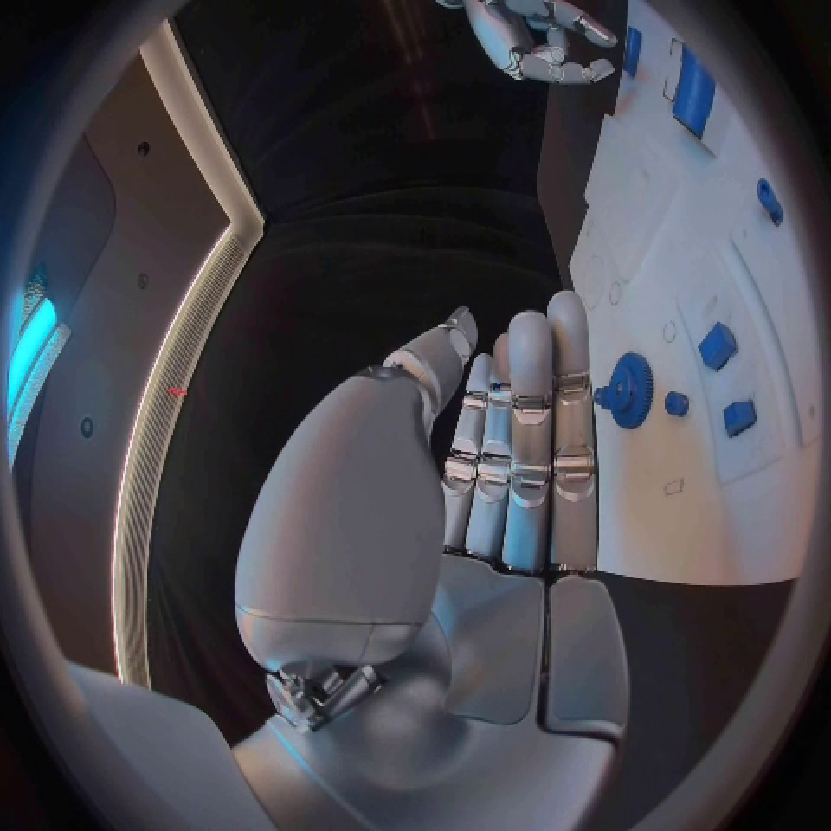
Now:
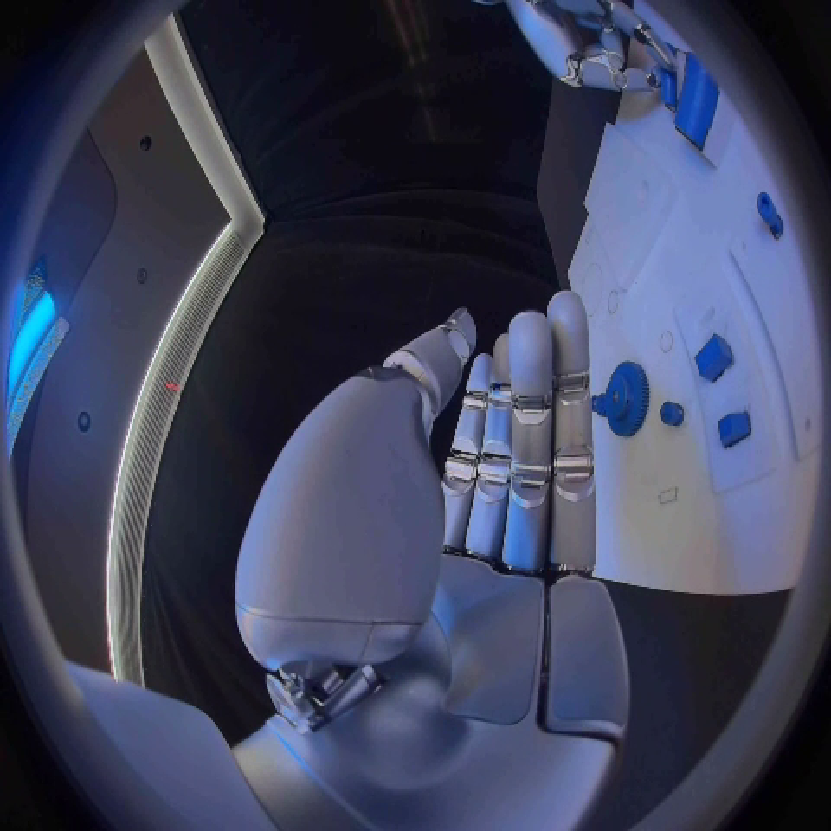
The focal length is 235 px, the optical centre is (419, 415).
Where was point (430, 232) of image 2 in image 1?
[430, 230]
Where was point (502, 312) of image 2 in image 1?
[504, 308]
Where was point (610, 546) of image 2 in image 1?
[615, 540]
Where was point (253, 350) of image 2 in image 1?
[255, 352]
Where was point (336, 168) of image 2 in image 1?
[335, 169]
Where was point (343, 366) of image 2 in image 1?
[344, 365]
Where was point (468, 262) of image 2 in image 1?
[468, 259]
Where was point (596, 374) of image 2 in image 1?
[599, 368]
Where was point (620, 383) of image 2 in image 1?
[624, 375]
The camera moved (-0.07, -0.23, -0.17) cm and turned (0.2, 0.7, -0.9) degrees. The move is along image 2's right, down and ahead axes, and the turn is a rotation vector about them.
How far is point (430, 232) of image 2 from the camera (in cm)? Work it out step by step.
Match in image 1: (430, 230)
Lens distortion: too large to triangulate
Depth: about 82.8 cm
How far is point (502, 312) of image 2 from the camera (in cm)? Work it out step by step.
Match in image 1: (504, 308)
Lens distortion: too large to triangulate
Depth: about 65.5 cm
